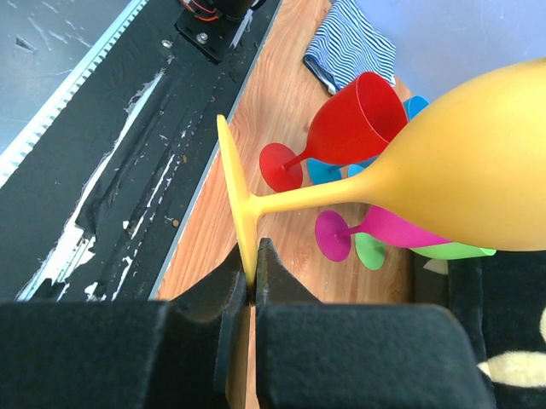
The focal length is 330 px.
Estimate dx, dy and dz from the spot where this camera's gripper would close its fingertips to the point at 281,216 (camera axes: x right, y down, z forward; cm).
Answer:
(2.0, -0.2, 28.0)

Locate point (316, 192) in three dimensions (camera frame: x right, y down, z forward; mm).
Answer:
(19, -4, 138)

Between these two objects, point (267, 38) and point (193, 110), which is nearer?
point (193, 110)

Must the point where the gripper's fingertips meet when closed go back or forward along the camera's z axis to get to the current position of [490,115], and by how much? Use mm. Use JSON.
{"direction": "back", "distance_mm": 46}

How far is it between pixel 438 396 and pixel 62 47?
0.39 m

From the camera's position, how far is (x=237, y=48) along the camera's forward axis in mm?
468

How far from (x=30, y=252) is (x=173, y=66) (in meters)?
0.25

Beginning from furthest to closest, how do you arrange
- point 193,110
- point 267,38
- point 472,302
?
point 267,38
point 472,302
point 193,110

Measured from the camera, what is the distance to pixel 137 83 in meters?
0.35

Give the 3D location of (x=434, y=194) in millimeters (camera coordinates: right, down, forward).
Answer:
(58, -3, 117)

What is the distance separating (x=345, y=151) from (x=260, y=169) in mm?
127

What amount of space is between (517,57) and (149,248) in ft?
2.79

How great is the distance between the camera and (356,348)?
3.1cm

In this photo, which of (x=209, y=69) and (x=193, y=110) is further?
(x=209, y=69)

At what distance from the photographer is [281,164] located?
45.2 centimetres

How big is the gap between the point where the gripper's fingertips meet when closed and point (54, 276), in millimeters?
203

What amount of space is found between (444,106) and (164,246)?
10.99 inches

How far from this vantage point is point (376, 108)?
36.7 cm

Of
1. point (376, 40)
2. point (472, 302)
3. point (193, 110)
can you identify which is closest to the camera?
point (193, 110)

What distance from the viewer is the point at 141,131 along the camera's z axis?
0.34 metres

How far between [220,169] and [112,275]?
0.17 metres

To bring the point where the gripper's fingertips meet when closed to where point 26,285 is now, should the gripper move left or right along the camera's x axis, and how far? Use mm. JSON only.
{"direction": "left", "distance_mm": 177}

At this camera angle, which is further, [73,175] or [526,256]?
[526,256]

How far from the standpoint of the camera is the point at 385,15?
71.4 cm

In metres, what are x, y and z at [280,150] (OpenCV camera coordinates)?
(0.013, -0.072, 0.459)

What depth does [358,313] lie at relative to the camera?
0.03 m

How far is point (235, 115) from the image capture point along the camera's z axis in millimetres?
431
